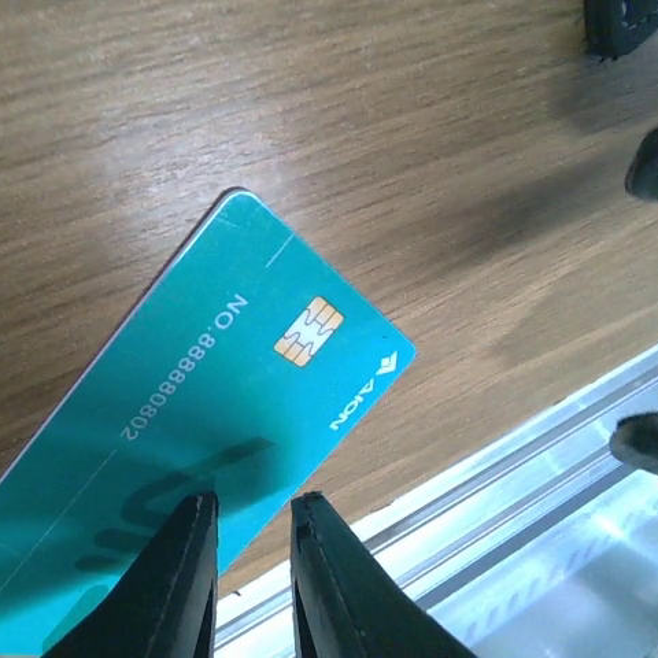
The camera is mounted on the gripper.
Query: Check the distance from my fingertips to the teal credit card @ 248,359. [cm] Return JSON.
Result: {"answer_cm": 3.3}
